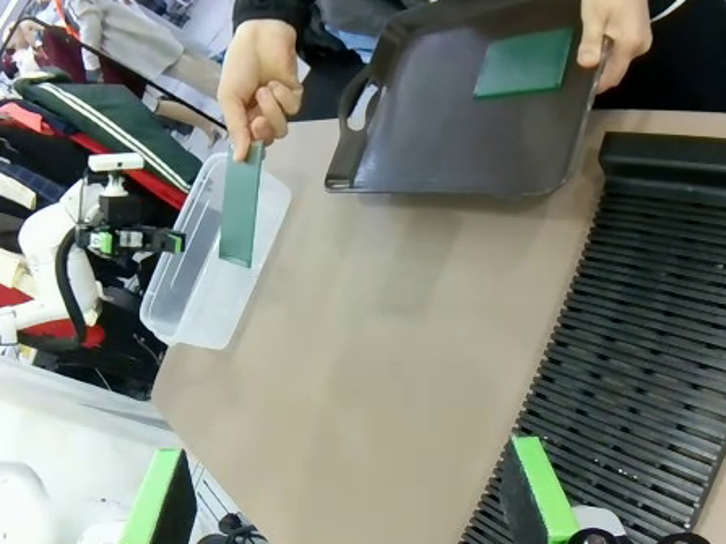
> What's the depth to the spot at (400, 470)? Give it in centimeters.
58.0 centimeters
> Find the depth of the spot at (192, 353). Give it in centimeters.
102.3 centimeters
> Which is farther away in this picture, the spot at (26, 159) or the spot at (432, 140)?
the spot at (26, 159)
> For the log: distance between the spot at (629, 20) and the spot at (192, 353)? Give it in centimeters.
87.2 centimeters
> What's the depth to the spot at (629, 20)? Give it in centimeters.
45.1 centimeters
